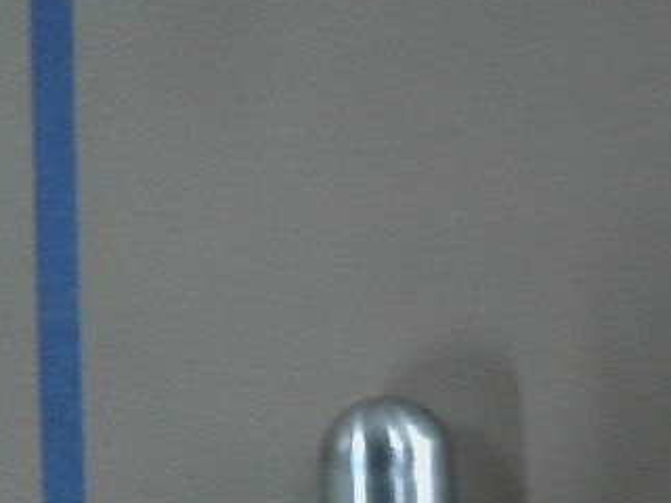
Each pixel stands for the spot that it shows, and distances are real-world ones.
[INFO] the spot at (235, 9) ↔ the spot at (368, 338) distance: 3 in
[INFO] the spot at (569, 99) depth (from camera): 7 in
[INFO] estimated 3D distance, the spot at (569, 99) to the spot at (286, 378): 3 in
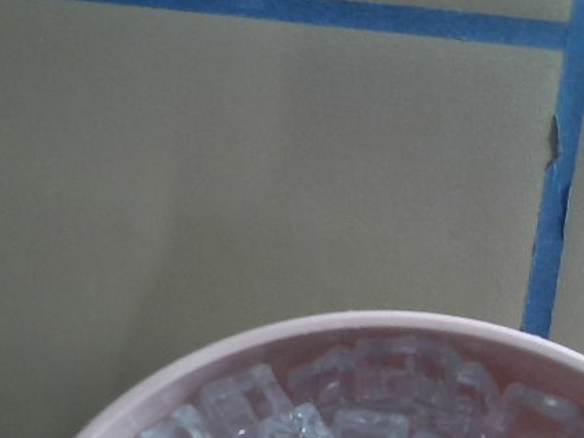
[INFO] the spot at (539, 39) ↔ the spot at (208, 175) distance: 5 in
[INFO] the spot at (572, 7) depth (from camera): 9 in
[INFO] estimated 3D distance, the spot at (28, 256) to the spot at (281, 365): 5 in
